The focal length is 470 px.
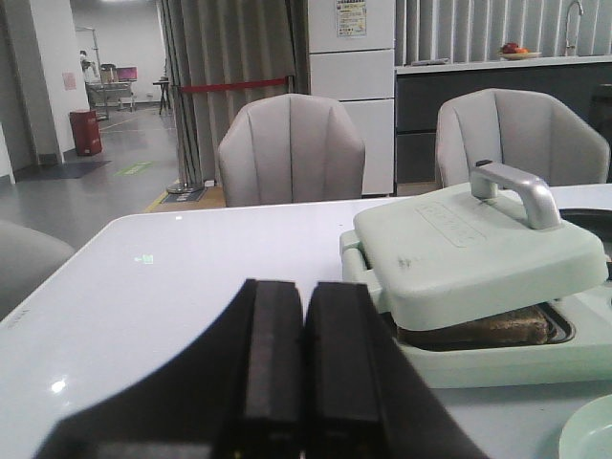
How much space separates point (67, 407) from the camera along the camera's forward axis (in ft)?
1.340

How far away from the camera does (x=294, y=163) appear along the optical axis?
1.649 meters

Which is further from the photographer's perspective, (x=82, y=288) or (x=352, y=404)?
(x=82, y=288)

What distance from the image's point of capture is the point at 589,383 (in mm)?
387

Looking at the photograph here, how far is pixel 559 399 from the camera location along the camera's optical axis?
1.261 ft

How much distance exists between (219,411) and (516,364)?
353 millimetres

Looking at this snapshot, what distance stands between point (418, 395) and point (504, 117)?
1.489 metres

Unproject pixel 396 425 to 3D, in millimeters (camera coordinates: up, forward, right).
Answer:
(-31, 68, 13)

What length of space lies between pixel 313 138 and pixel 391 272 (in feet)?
4.137

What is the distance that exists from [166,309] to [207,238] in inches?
9.10

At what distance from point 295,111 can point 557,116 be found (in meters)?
0.815

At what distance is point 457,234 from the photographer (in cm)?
42.3

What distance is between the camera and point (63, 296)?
61.1 cm

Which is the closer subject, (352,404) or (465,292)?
(352,404)

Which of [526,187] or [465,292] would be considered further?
[526,187]

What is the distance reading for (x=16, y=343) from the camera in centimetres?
51.2

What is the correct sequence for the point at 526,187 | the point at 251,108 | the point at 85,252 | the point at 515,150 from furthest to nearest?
the point at 251,108, the point at 515,150, the point at 85,252, the point at 526,187

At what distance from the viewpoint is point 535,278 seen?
346 millimetres

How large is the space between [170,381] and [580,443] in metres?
0.361

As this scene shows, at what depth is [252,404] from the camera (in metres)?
0.073

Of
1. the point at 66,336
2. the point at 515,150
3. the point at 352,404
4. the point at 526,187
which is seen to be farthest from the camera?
the point at 515,150

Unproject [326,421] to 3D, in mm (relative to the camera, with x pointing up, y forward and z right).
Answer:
(-31, 69, 3)

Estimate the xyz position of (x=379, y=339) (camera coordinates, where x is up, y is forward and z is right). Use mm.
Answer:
(-25, 89, 14)
